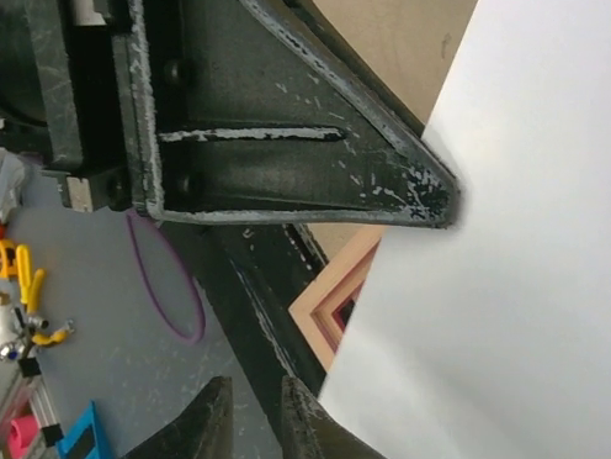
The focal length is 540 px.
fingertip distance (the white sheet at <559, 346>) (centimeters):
7.7
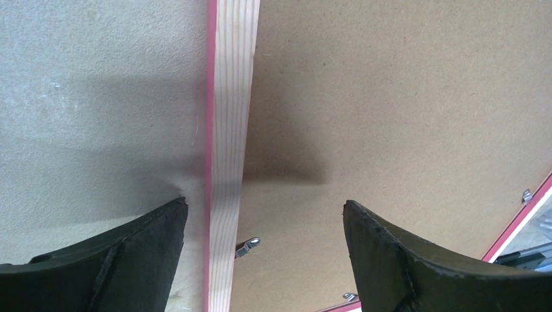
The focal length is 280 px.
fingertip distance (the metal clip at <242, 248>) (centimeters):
4.9
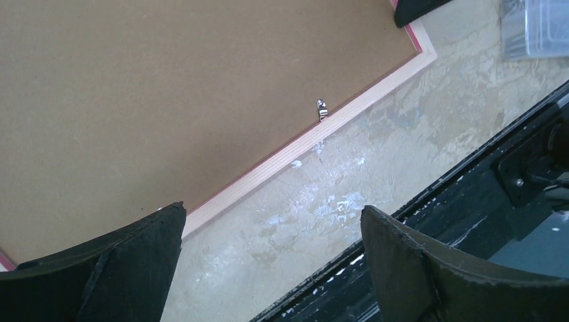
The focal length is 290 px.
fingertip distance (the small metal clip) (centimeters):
16.2
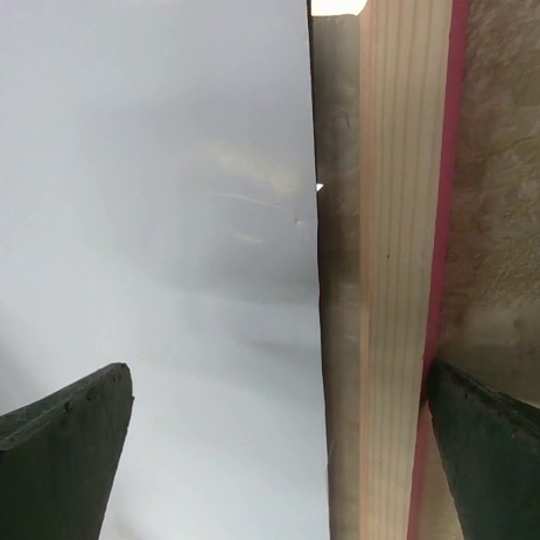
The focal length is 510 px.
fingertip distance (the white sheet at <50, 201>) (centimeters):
10.8
